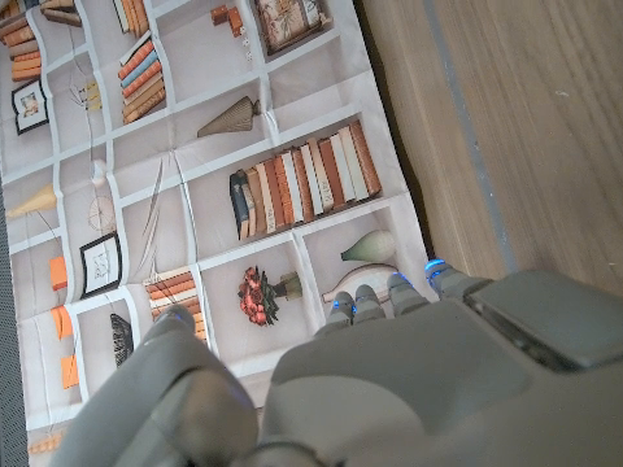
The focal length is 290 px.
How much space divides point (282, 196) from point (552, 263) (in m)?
0.382

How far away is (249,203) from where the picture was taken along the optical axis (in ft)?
1.699

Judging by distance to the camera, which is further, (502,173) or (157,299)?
(157,299)

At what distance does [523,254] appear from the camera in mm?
227

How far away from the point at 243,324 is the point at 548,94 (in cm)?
45.9

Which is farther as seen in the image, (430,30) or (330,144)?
(330,144)

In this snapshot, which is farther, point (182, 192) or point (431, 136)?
point (182, 192)

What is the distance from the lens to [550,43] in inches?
6.36

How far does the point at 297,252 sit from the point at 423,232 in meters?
0.200

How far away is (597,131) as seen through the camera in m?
0.146

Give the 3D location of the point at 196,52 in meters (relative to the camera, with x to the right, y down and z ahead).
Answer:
(-0.239, -0.342, 0.594)

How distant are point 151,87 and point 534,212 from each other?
69.1 centimetres

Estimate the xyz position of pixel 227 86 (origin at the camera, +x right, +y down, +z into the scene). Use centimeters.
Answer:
(-16.9, -26.9, 57.6)

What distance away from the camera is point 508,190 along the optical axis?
22.8 centimetres

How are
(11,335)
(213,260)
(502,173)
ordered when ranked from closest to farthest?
(502,173) → (213,260) → (11,335)

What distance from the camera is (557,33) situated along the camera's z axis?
157 mm

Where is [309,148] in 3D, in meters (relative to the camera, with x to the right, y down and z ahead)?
(-0.006, -0.136, 0.514)

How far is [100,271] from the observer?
0.554 metres

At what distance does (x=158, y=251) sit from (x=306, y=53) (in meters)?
0.440

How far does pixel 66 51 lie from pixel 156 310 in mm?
596

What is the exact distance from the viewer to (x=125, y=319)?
531mm

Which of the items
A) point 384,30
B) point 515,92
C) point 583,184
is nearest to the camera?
point 583,184

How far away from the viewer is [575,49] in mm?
149
